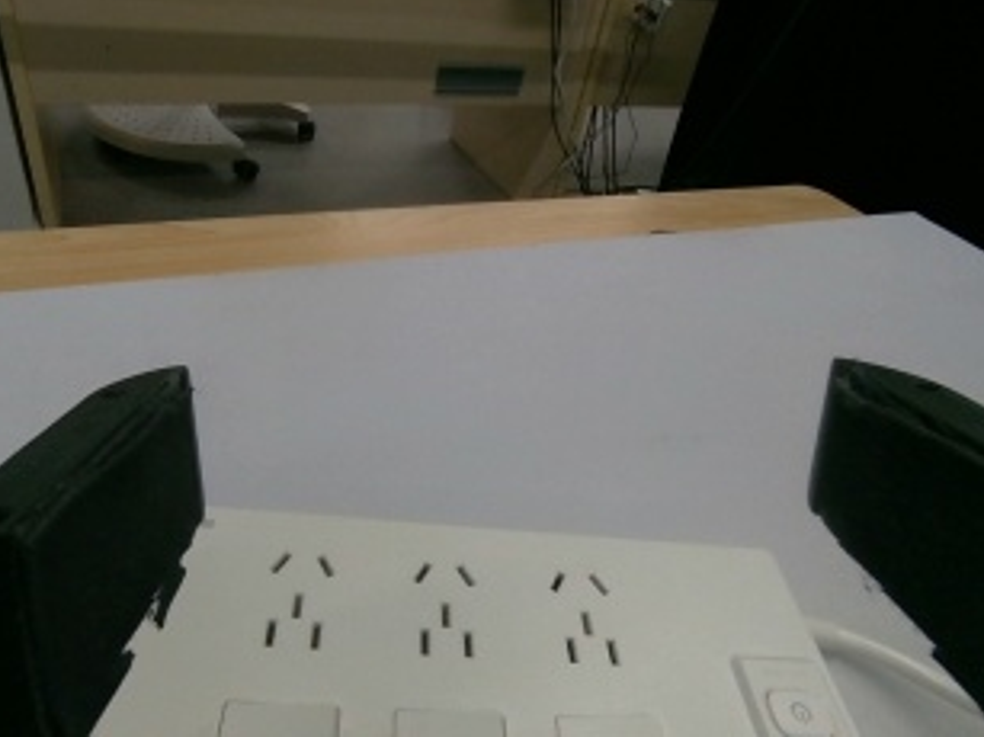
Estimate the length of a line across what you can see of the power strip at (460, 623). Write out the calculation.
True size: about 19.9 cm
Edge pixels: (168, 623), (802, 623)
Size in pixels = 802 - 168 = 634 px
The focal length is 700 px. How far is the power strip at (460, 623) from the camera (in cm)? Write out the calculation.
Distance from the camera = focal length * true size / size in pixels = 700 * 19.9 / 634 = 22.0 cm
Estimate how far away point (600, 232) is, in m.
0.518
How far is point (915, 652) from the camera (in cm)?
25.3
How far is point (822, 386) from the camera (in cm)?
38.7
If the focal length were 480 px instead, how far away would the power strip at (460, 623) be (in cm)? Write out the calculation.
Distance from the camera = focal length * true size / size in pixels = 480 * 19.9 / 634 = 15.1 cm
